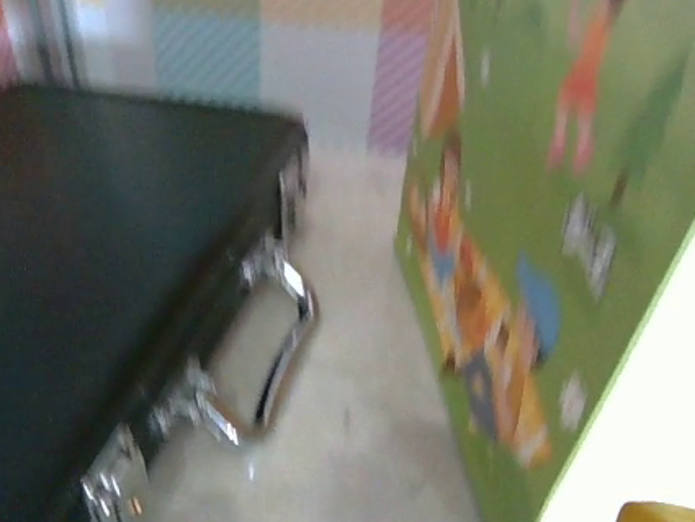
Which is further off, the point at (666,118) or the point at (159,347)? the point at (159,347)
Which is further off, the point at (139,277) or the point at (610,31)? the point at (139,277)
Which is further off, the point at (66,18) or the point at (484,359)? the point at (66,18)
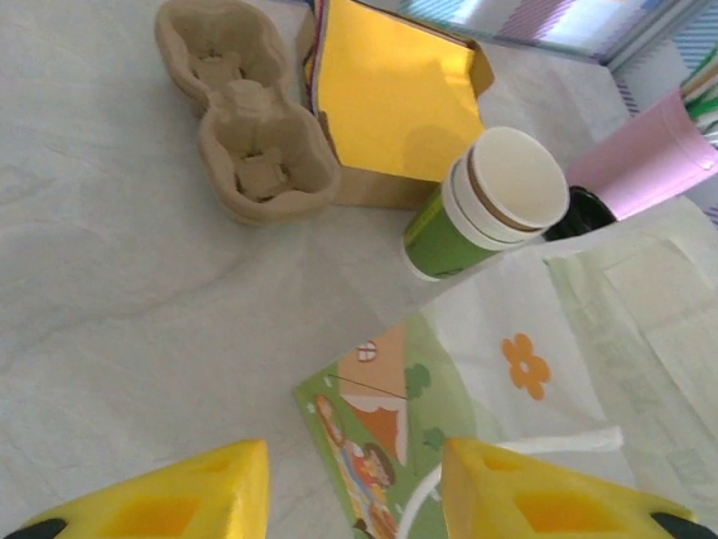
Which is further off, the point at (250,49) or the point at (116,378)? the point at (250,49)
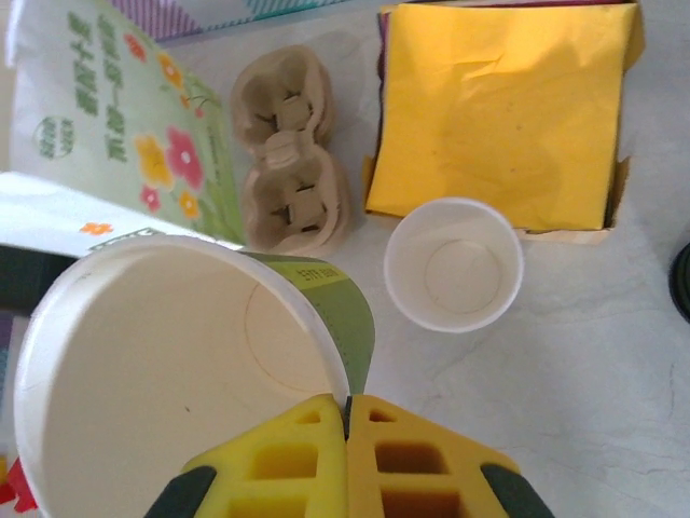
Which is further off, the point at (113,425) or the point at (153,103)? the point at (153,103)
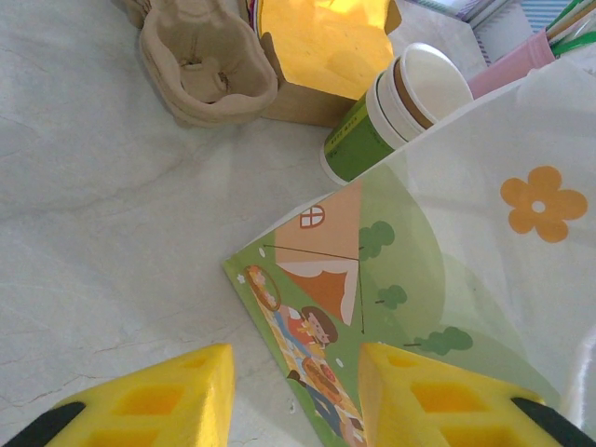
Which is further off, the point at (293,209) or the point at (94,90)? the point at (293,209)
